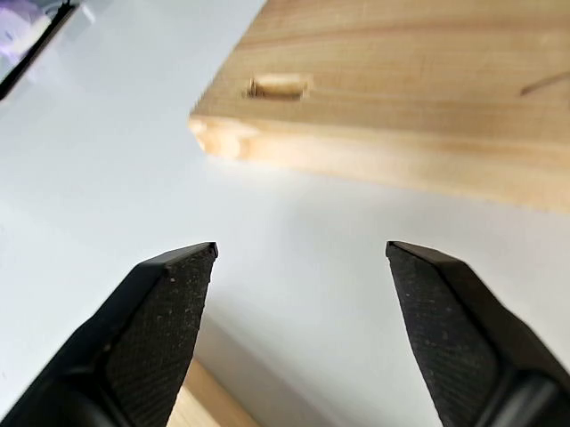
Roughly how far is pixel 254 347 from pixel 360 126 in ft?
0.328

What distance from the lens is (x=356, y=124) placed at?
112mm

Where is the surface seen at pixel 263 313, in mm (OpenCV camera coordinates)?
(-13, 35, 115)

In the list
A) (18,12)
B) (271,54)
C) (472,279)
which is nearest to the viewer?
(472,279)

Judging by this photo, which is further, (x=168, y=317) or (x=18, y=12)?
(x=18, y=12)

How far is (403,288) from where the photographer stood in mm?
84

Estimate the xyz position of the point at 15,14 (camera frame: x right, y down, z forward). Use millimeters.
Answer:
(-498, -387, 459)

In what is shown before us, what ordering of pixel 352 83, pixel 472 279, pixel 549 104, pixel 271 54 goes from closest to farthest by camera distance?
pixel 472 279 → pixel 549 104 → pixel 352 83 → pixel 271 54

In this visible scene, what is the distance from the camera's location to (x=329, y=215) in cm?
12.6

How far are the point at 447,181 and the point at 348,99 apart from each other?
55 mm

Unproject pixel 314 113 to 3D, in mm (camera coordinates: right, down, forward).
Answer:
(10, -54, 123)

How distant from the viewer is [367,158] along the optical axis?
118mm

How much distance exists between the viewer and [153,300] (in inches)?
2.41

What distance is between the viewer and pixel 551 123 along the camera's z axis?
85 mm

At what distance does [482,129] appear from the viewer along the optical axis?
0.304ft

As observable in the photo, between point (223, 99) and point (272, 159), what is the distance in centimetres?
4.5

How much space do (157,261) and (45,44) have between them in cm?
65.8

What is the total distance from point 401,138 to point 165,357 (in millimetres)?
105

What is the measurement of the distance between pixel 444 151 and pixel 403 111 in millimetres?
23

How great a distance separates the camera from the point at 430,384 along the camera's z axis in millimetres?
69

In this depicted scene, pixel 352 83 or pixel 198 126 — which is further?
pixel 198 126

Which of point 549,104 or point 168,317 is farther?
point 549,104

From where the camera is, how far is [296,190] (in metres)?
0.140
